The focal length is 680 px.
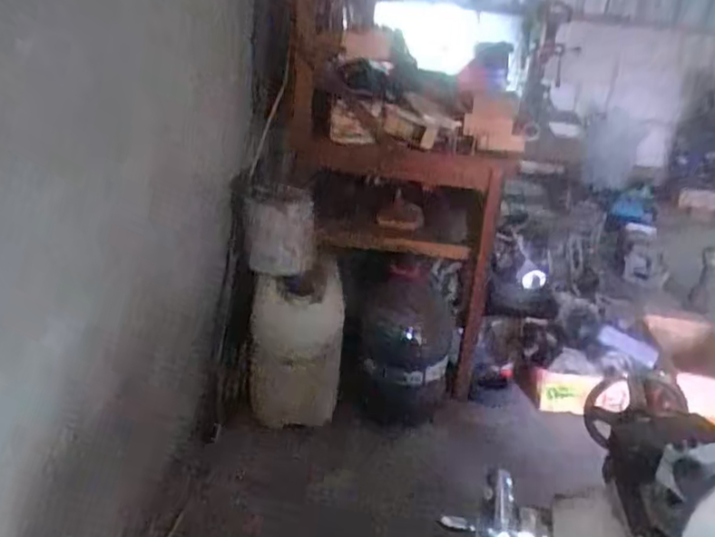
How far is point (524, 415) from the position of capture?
72.65 inches

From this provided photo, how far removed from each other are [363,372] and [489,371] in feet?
1.365

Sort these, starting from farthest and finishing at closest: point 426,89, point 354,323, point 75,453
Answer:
point 354,323, point 426,89, point 75,453

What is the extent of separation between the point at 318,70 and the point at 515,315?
3.409 feet

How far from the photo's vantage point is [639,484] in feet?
2.404

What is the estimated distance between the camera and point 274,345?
5.723 feet

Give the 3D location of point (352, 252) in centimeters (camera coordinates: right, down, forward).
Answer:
(-1.5, -4.8, 200.3)

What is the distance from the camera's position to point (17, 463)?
1.152 m

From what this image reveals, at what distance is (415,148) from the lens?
5.700ft

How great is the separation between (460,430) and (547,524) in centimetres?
111.3

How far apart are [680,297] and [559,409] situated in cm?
99.9

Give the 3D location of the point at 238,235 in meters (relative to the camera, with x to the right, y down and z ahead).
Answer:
(-0.299, -0.082, 1.723)

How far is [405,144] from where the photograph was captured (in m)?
1.771

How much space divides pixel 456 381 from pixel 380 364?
8.78 inches

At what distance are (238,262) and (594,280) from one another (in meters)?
1.551

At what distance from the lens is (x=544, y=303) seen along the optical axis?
86.50 inches

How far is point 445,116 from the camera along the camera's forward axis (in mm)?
1612

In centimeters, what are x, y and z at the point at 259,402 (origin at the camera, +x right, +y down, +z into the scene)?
(-26.8, 36.7, 188.4)

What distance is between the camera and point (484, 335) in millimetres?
2129

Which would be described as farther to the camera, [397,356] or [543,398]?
[543,398]

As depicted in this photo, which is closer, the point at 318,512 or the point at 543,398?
the point at 318,512

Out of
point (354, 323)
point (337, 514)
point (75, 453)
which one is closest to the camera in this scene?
point (75, 453)

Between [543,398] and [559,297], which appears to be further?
[559,297]
